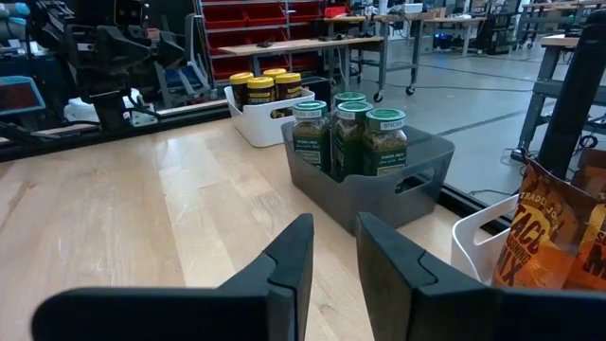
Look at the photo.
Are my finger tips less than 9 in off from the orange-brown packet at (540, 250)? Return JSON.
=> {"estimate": true}
